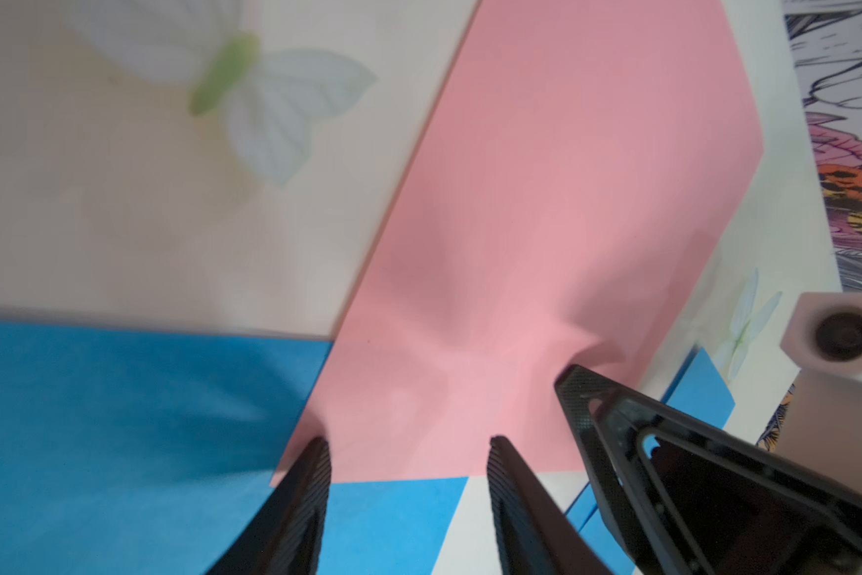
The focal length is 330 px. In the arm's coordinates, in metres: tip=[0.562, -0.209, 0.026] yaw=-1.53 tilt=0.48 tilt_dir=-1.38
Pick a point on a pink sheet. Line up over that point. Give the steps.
Pink sheet: at (582, 168)
Going straight down, the gripper lands at: (392, 417)
Gap right in the image ≈ 0.071 m
Gap up in the image ≈ 0.069 m
Image right, in the arm's axes = (cos(yaw), sin(yaw)) = (cos(-1.53), sin(-1.53)) = (0.041, -0.999)
Image up, in the arm's axes = (-sin(yaw), cos(yaw)) = (0.999, 0.041)
Move = gap right · image right + gap up · image up = 0.071 · (0.041, -0.999) + 0.069 · (0.999, 0.041) = (0.072, -0.068) m
Target = tip + move = (0.562, -0.209) + (0.072, -0.068) = (0.634, -0.277) m
Length of the move = √(0.072² + (-0.068)²) = 0.099 m
Lined up before the move (within 0.02 m)? 0.099 ≥ 0.02, so no
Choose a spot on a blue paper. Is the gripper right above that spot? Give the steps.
Blue paper: at (118, 437)
Going straight down, the gripper lands at: (392, 417)
Gap right in the image ≈ -0.063 m
Gap up in the image ≈ 0.026 m (measured parallel to the ground, though from here the point appears below the landing spot)
Image right, in the arm's axes = (cos(yaw), sin(yaw)) = (cos(-1.53), sin(-1.53)) = (0.041, -0.999)
Image up, in the arm's axes = (-sin(yaw), cos(yaw)) = (0.999, 0.041)
Move = gap right · image right + gap up · image up = -0.063 · (0.041, -0.999) + 0.026 · (0.999, 0.041) = (0.023, 0.064) m
Target = tip + move = (0.562, -0.209) + (0.023, 0.064) = (0.585, -0.145) m
Length of the move = √(0.023² + 0.064²) = 0.068 m
Lined up (within 0.02 m)? 0.068 ≥ 0.02, so no
